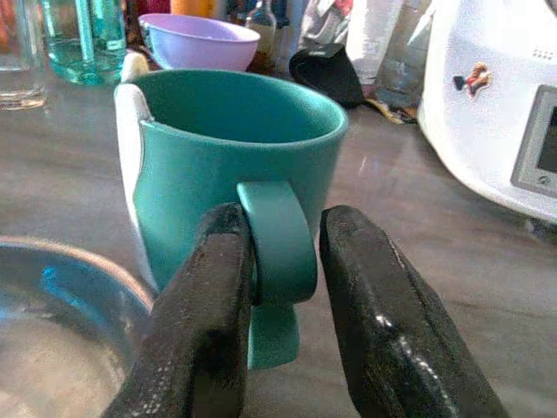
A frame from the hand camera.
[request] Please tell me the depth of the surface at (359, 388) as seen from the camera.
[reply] 6.5 centimetres
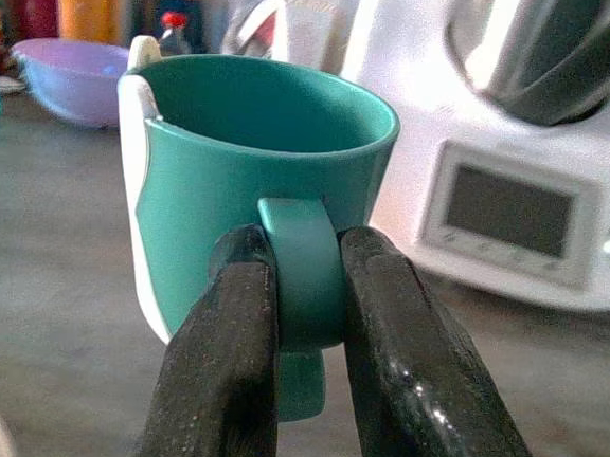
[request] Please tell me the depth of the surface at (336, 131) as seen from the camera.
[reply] 16.5 centimetres
